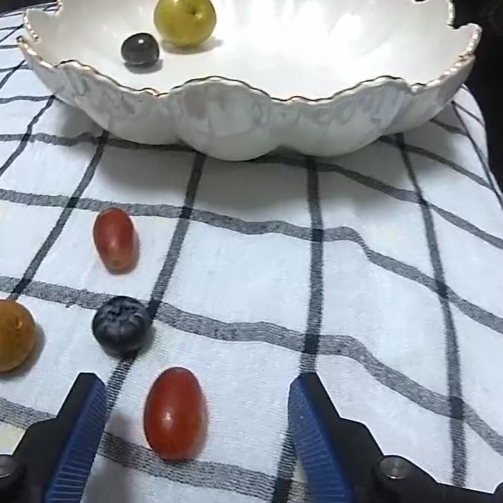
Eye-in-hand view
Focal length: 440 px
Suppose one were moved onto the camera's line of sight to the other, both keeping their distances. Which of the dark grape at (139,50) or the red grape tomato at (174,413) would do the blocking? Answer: the red grape tomato
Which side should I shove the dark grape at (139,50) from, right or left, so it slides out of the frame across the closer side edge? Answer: right
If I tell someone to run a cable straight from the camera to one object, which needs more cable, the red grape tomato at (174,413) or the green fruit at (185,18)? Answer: the green fruit
